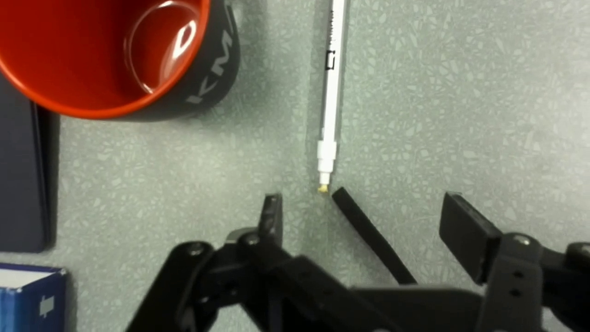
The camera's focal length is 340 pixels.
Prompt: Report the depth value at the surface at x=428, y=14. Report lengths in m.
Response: 0.196 meters.

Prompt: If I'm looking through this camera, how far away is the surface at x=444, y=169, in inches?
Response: 7.9 inches.

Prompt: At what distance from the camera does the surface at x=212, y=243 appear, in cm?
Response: 21.2 centimeters.

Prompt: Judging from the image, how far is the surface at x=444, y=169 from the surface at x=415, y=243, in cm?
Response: 4.7 centimeters.

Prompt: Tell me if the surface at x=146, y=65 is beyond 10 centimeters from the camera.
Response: Yes.

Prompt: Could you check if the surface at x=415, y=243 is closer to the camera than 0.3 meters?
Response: Yes.

